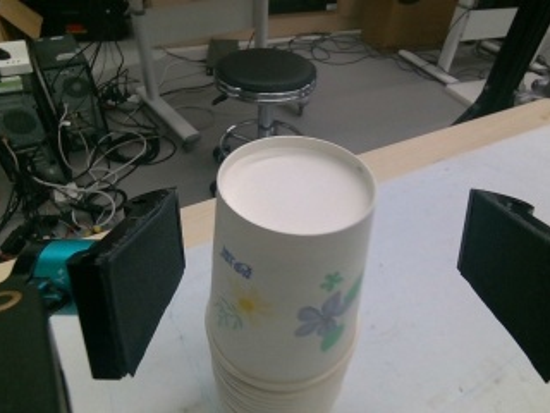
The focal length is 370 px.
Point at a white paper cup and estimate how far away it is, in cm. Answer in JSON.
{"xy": [294, 207], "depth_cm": 11.5}
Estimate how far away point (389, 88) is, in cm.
206.6
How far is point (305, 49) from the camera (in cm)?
243.2
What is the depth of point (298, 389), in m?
0.154
